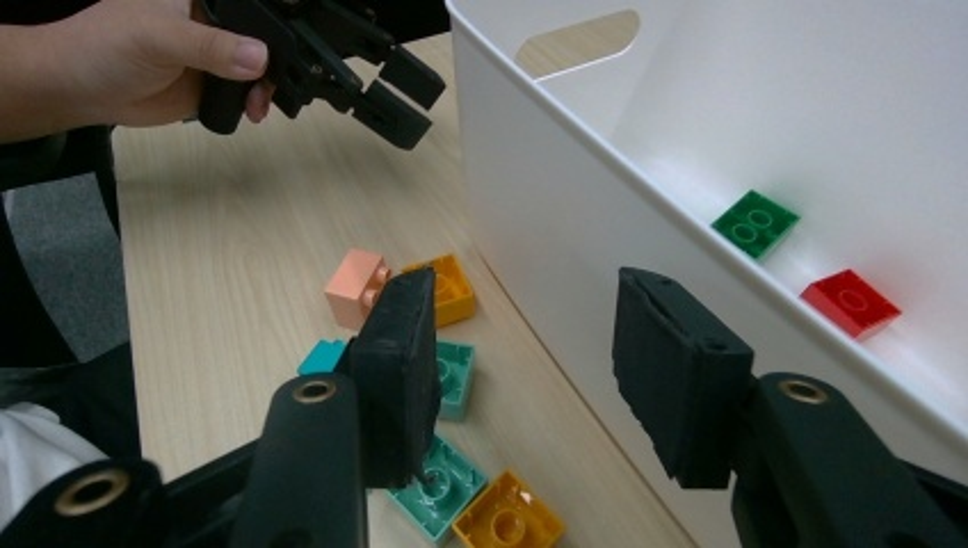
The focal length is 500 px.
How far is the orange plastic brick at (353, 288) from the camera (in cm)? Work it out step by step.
Actual span ≈ 4.0 cm
Opposite edges: (336, 319), (373, 254)
Span in the image = sqrt((373 - 336)^2 + (319 - 254)^2) = 75 px
Depth = focal length * actual span / span in the image = 500 * 4.0 / 75 = 26.7 cm
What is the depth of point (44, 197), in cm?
129.9
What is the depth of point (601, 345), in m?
0.191
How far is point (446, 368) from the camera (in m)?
0.235
